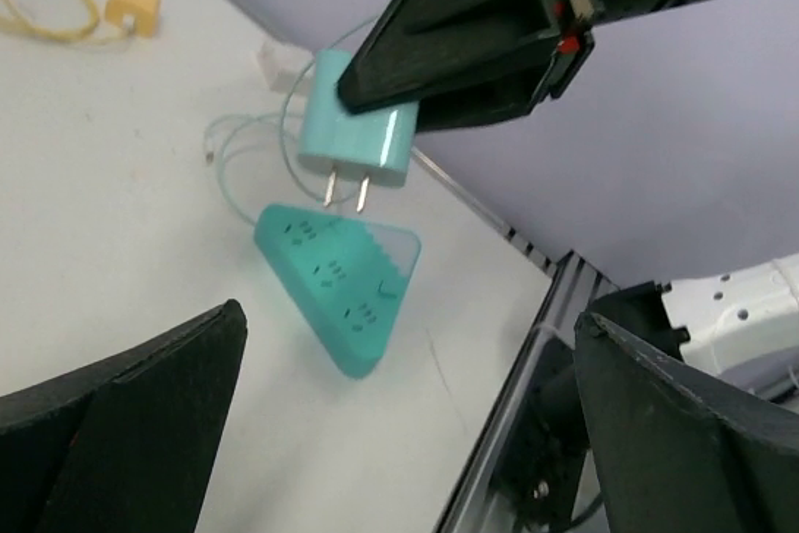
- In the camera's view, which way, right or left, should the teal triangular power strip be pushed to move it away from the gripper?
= left
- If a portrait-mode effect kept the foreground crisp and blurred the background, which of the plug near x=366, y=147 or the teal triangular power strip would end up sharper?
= the plug
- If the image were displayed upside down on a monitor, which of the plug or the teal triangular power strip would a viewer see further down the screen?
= the plug
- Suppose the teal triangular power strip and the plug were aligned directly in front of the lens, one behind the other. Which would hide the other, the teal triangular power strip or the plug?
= the plug
